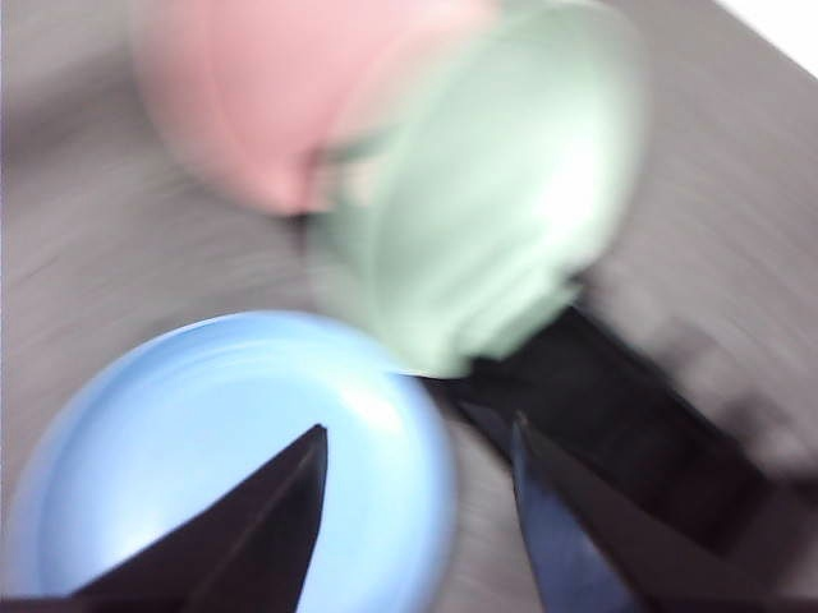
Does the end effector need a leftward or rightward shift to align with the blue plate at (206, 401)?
left
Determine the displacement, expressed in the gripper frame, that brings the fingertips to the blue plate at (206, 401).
119 mm left / 95 mm down / 177 mm forward
